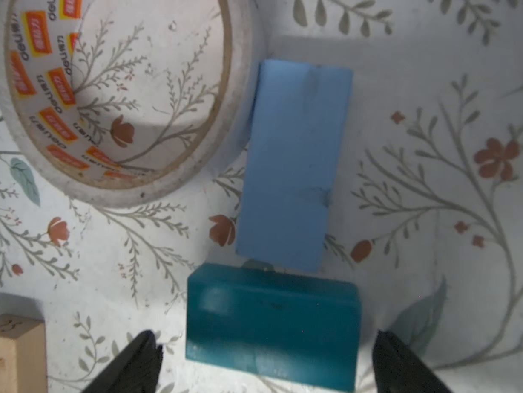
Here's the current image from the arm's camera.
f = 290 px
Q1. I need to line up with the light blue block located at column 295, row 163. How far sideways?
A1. Approximately 0.7 cm right.

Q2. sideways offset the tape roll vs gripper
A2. 6.1 cm left, roughly.

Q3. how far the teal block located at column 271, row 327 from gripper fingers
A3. Approximately 0.6 cm.

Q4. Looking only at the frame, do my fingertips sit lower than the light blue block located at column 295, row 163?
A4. Yes.

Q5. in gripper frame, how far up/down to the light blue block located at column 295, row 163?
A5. Move the gripper 5.3 cm up.

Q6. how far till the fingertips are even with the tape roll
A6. The tape roll: 5.9 cm.

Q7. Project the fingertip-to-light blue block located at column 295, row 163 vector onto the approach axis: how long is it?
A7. It's 2.1 cm.

